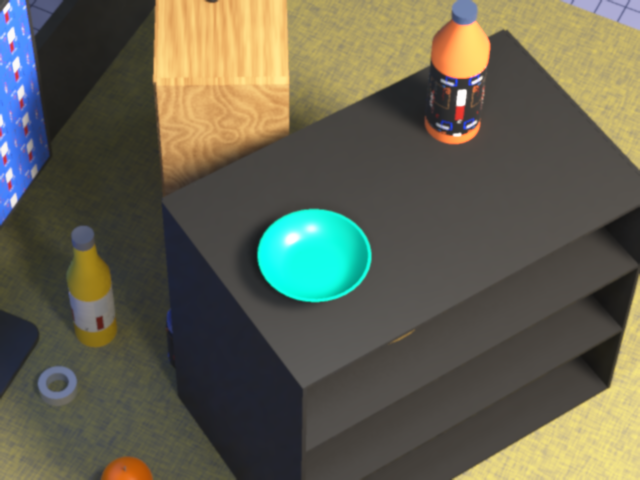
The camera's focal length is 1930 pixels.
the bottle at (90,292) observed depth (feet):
8.7
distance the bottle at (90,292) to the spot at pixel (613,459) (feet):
2.5
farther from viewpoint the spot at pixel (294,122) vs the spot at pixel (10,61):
spot at pixel (294,122)
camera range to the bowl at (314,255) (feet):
7.5
